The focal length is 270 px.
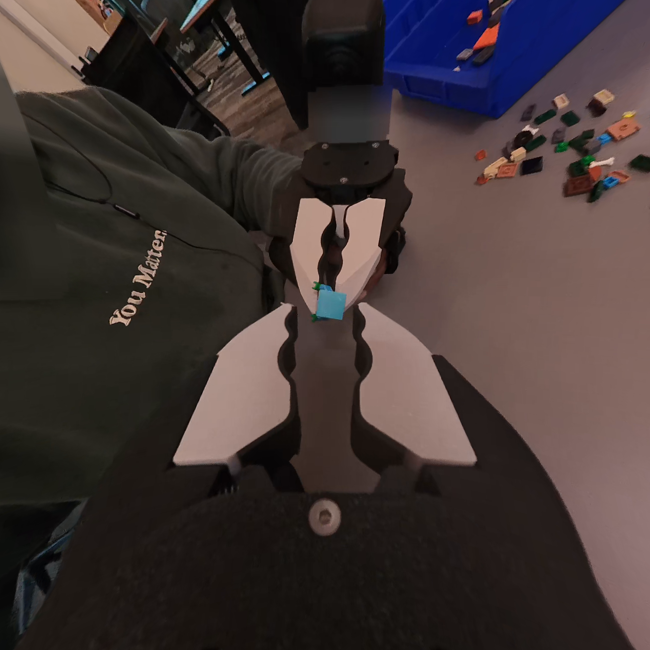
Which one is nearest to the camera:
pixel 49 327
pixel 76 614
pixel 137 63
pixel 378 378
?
pixel 76 614

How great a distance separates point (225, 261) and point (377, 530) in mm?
343

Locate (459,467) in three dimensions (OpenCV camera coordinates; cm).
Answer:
(3.0, 3.2, 6.2)

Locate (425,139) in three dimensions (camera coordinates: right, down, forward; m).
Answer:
(0.134, -0.247, 0.362)

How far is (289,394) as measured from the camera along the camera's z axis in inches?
3.10

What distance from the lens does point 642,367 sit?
18.2 centimetres

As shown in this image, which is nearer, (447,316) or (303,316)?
(447,316)

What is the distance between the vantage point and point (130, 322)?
0.268 m

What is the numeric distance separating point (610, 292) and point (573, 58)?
0.279 meters

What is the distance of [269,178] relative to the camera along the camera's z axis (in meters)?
0.375

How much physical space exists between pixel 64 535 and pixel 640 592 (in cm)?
238.2

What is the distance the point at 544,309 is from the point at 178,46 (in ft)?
19.069

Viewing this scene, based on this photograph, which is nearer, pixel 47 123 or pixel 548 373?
pixel 548 373

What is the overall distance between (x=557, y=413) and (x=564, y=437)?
16mm

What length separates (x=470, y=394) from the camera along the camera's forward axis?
0.079 metres

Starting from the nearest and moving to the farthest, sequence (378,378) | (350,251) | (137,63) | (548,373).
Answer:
(378,378) < (350,251) < (548,373) < (137,63)

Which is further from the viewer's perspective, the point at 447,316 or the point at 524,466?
the point at 447,316

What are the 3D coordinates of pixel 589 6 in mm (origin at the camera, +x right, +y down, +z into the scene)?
(257, -310, 265)

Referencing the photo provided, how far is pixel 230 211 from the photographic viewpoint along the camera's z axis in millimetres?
448

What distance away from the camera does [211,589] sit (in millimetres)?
41

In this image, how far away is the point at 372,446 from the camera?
0.070 metres

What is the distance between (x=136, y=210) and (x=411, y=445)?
0.357 meters

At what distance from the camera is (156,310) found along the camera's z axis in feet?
0.932
